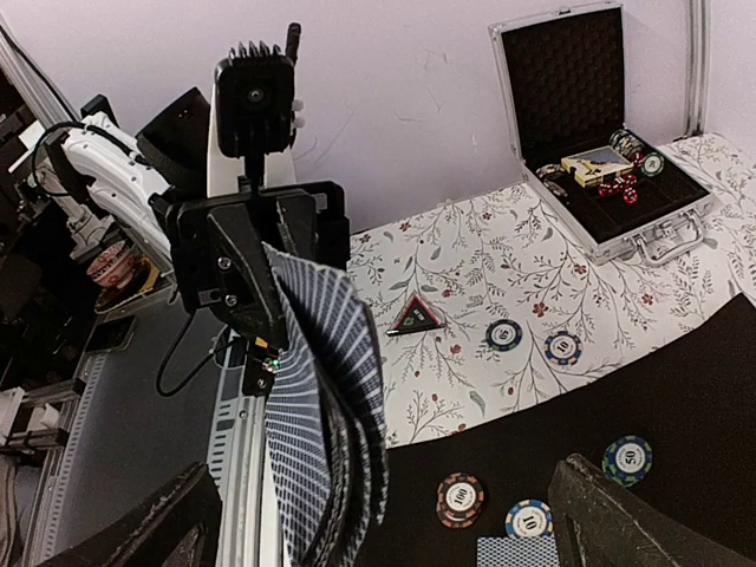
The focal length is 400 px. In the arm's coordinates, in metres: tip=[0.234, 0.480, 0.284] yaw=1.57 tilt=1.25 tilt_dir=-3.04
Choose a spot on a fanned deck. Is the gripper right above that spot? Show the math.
Fanned deck: at (325, 402)
Spot straight below the gripper: (385, 487)
Error right in the picture ≈ -0.003 m
Error up in the picture ≈ 0.011 m
Picture right, in the arm's axes = (cos(yaw), sin(yaw)) = (cos(1.57), sin(1.57)) = (0.001, 1.000)
Picture up, in the arm's axes = (-sin(yaw), cos(yaw)) = (-1.000, 0.001)
Move = error right × picture right + error up × picture up = -0.003 × (0.001, 1.000) + 0.011 × (-1.000, 0.001) = (-0.011, -0.003) m
Target = tip + move = (0.234, 0.480) + (-0.011, -0.003) = (0.223, 0.477) m
Distance to move = √((-0.011)² + (-0.003)²) = 0.011 m
Lined up (within 0.02 m)? 0.011 < 0.02, so yes
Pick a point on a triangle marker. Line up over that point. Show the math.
Triangle marker: at (414, 317)
Spot straight below the gripper: (385, 487)
Error right in the picture ≈ -0.043 m, ignoring height (the point only appears right of the landing spot because of the viewpoint)
Error up in the picture ≈ 0.277 m
Picture right, in the arm's axes = (cos(yaw), sin(yaw)) = (cos(1.57), sin(1.57)) = (0.001, 1.000)
Picture up, in the arm's axes = (-sin(yaw), cos(yaw)) = (-1.000, 0.001)
Move = error right × picture right + error up × picture up = -0.043 × (0.001, 1.000) + 0.277 × (-1.000, 0.001) = (-0.277, -0.043) m
Target = tip + move = (0.234, 0.480) + (-0.277, -0.043) = (-0.043, 0.437) m
Distance to move = √((-0.277)² + (-0.043)²) = 0.280 m
Lined up before moving (within 0.02 m)? 0.280 ≥ 0.02, so no
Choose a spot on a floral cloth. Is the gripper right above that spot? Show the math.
Floral cloth: at (473, 254)
Spot straight below the gripper: (385, 487)
Error right in the picture ≈ 0.043 m
Error up in the picture ≈ 0.358 m
Picture right, in the arm's axes = (cos(yaw), sin(yaw)) = (cos(1.57), sin(1.57)) = (0.001, 1.000)
Picture up, in the arm's axes = (-sin(yaw), cos(yaw)) = (-1.000, 0.001)
Move = error right × picture right + error up × picture up = 0.043 × (0.001, 1.000) + 0.358 × (-1.000, 0.001) = (-0.358, 0.043) m
Target = tip + move = (0.234, 0.480) + (-0.358, 0.043) = (-0.124, 0.523) m
Distance to move = √((-0.358)² + 0.043²) = 0.361 m
Lined up (within 0.02 m)? 0.361 ≥ 0.02, so no
